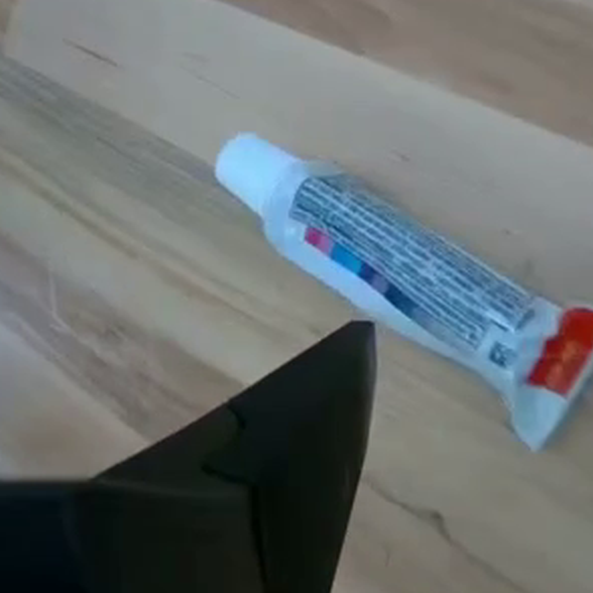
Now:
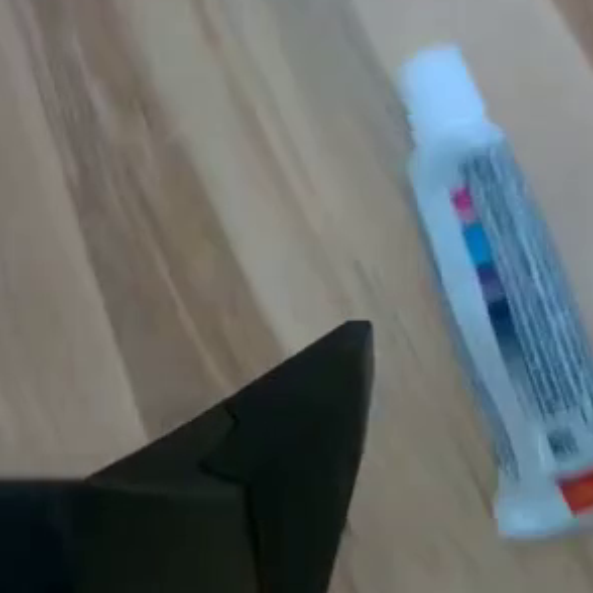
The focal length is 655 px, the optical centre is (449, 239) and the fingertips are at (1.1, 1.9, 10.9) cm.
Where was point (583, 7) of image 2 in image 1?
[309, 7]
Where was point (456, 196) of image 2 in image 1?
[307, 237]
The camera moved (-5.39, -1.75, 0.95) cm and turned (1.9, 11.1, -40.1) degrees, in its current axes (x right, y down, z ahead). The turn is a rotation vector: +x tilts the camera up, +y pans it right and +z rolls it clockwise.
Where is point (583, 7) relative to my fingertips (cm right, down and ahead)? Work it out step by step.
Match in image 1: (309, 7)
Lens distortion: small
Without the rotation = (309, 7) rotated by (-1.9, -11.1, 40.1) degrees = (367, -57)
Parallax in x = 367 − 583 = -216 px
Pixels from centre = 367 − 449 = -82 px
Depth = (focal length × move right − pixels from centre × move ahead) ÷ parallax = (655 × (-5.39) − (-82) × 0.95) ÷ (-216) = (-3530.45 − (-77.9)) ÷ (-216) = -3452.55 ÷ (-216) = 16.0 cm
Right of the camera = (x − centre x) × depth ÷ focal length = (583 − 449) × 16.0 ÷ 655 = 3.3 cm
Down from the camera = (y − centre y) × depth ÷ focal length = (7 − 239) × 16.0 ÷ 655 = -5.7 cm
Offset = (right, down, depth) − fingertips = (3.3, -5.7, 16.0) − (1.1, 1.9, 10.9) = (2.2, -7.6, 5.1) cm
Is that point where the fingertips would close? no
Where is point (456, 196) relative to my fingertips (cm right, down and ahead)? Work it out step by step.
Match in image 1: (307, 237)
Lens distortion: small
Without the rotation = (307, 237) rotated by (-1.9, -11.1, 40.1) degrees = (208, 117)
Parallax in x = 208 − 456 = -248 px
Pixels from centre = 208 − 449 = -241 px
Depth = (focal length × move right − pixels from centre × move ahead) ÷ parallax = (655 × (-5.39) − (-241) × 0.95) ÷ (-248) = (-3530.45 − (-228.95)) ÷ (-248) = -3301.5 ÷ (-248) = 13.3 cm
Right of the camera = (x − centre x) × depth ÷ focal length = (456 − 449) × 13.3 ÷ 655 = 0.1 cm
Down from the camera = (y − centre y) × depth ÷ focal length = (196 − 239) × 13.3 ÷ 655 = -0.9 cm
Offset = (right, down, depth) − fingertips = (0.1, -0.9, 13.3) − (1.1, 1.9, 10.9) = (-1.0, -2.8, 2.4) cm
Is that point where the fingertips would close? no
